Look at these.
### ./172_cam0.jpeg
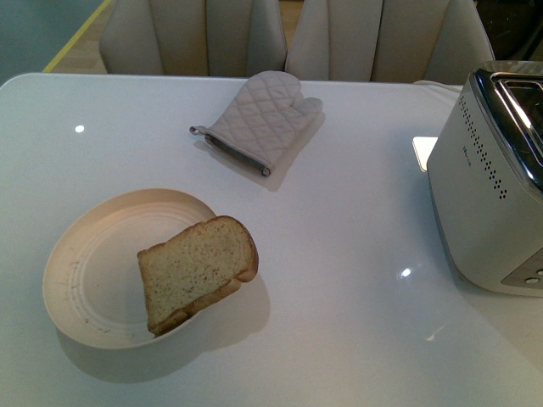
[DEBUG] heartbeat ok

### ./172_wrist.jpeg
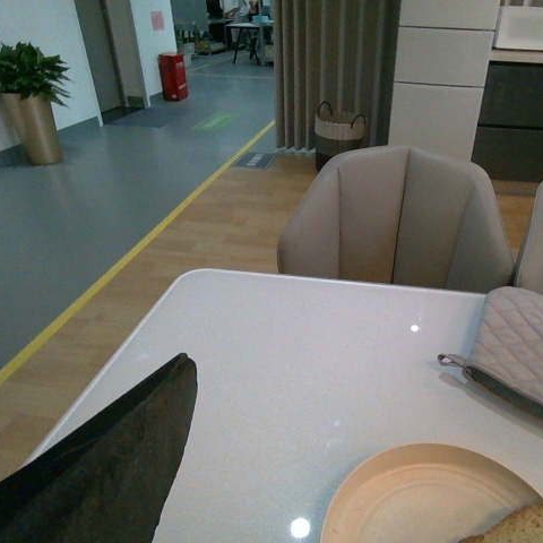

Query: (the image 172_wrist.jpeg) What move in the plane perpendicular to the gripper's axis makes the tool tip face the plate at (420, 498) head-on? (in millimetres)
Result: 73 millimetres to the right, 347 millimetres down
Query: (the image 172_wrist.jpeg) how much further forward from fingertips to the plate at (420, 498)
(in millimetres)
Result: 202 millimetres
